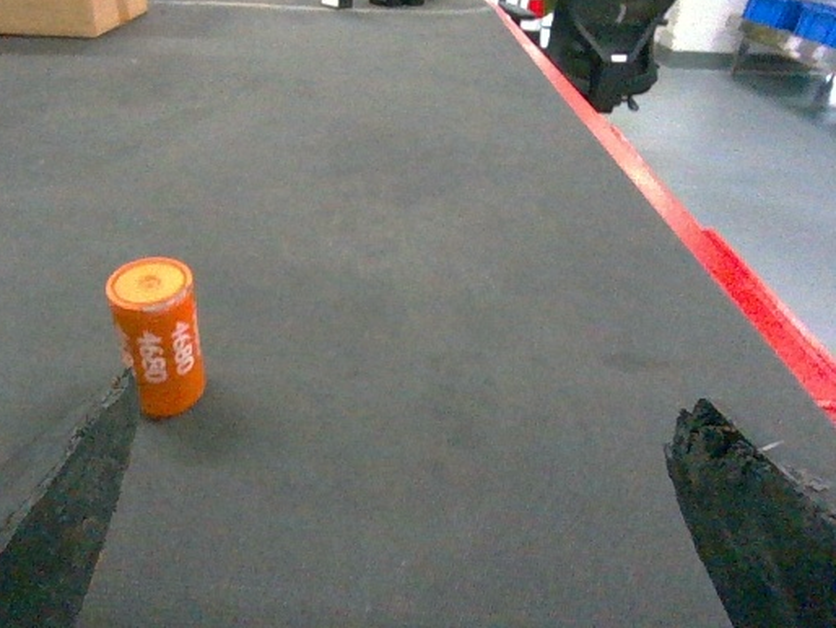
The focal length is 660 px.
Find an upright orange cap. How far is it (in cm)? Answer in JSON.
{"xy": [156, 337], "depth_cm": 34.4}
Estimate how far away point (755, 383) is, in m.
0.413
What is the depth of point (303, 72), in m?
0.997
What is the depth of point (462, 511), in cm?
32.6
